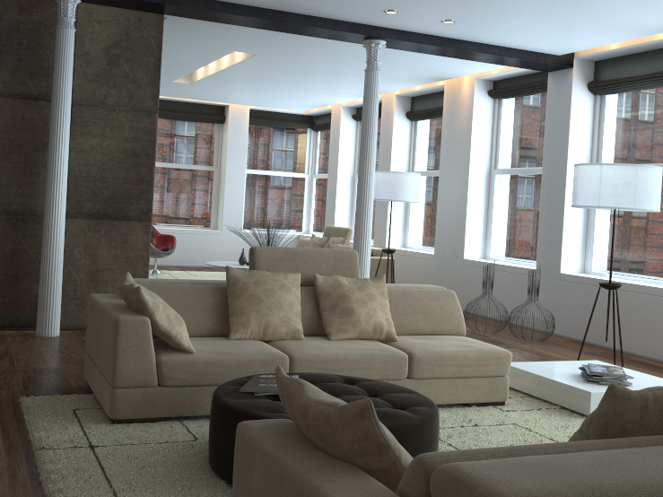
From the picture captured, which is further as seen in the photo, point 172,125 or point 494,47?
point 172,125

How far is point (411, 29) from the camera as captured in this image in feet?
25.1

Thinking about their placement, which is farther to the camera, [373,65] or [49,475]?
[373,65]

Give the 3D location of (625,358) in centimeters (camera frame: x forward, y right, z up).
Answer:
(758, 272, -101)

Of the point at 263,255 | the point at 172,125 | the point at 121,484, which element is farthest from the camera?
the point at 172,125

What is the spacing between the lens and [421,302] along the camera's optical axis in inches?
221

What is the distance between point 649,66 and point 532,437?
4.98 m

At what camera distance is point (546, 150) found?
899 cm

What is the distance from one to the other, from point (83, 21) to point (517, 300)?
5659 millimetres

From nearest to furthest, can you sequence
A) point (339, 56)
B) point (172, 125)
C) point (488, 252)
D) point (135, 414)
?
point (135, 414) < point (339, 56) < point (488, 252) < point (172, 125)

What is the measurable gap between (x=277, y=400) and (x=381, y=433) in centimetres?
175

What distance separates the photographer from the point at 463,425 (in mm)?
4686

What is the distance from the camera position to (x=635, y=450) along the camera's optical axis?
76.9 inches

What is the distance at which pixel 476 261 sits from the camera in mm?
10103

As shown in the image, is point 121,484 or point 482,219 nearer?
point 121,484

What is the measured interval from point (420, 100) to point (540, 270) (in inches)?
179

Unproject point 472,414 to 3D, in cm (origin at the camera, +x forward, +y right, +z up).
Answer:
(495, 85, -101)

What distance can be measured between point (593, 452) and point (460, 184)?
8718 mm

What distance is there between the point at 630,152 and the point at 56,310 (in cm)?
590

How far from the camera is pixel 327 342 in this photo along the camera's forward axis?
4989mm

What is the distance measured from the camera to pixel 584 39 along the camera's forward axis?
25.3ft

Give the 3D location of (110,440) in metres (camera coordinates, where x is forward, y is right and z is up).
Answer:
(3.92, -1.09, -0.94)

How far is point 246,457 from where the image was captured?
2255mm
